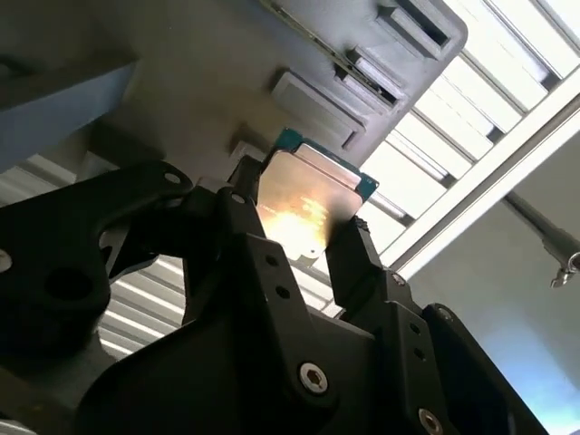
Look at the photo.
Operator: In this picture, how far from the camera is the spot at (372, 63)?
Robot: 198 millimetres.
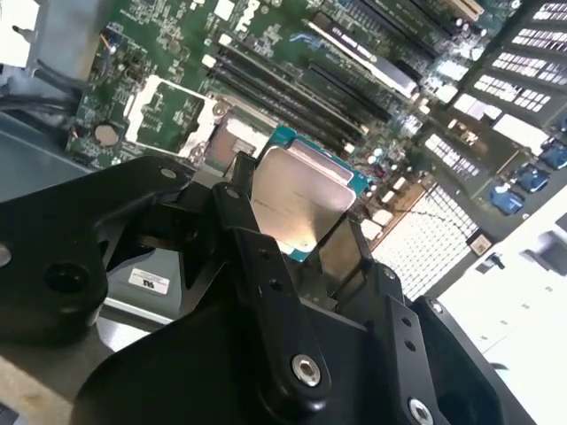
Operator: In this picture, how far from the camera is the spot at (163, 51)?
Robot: 292 millimetres.
